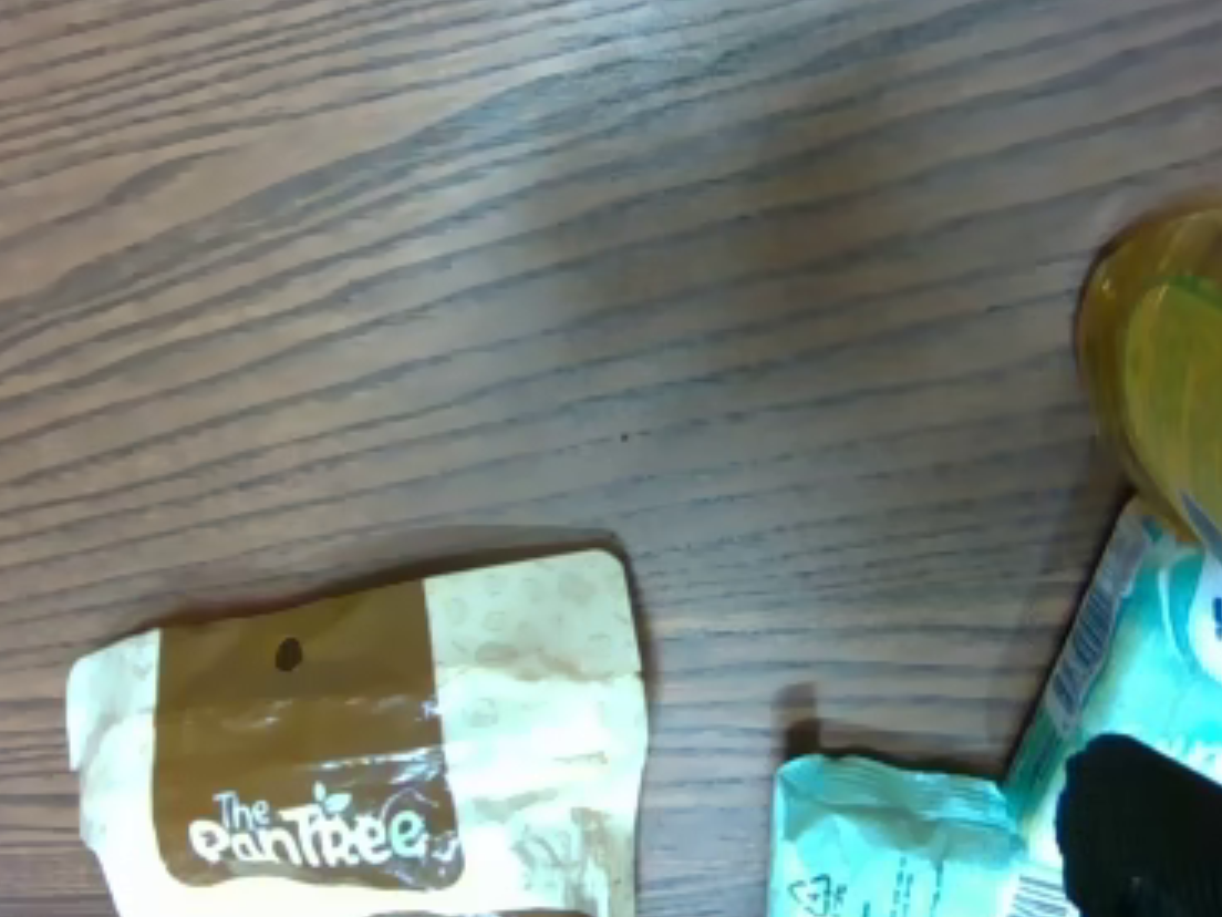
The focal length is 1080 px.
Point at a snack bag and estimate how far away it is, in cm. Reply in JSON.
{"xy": [363, 755], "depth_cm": 23.2}
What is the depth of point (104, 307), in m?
0.247
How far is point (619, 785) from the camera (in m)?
0.244
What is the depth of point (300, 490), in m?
0.251
